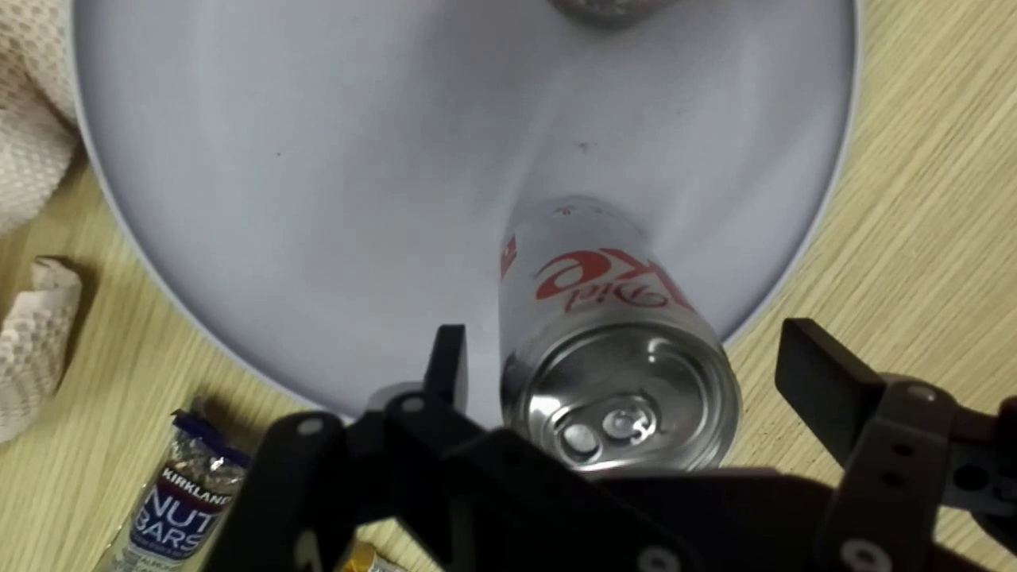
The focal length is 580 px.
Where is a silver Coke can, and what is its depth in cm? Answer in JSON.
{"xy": [620, 384], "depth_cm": 13.5}
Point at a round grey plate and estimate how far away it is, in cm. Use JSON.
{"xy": [326, 136], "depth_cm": 21.4}
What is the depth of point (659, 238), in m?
0.23
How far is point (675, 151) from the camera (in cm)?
21.5
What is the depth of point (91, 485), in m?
0.27
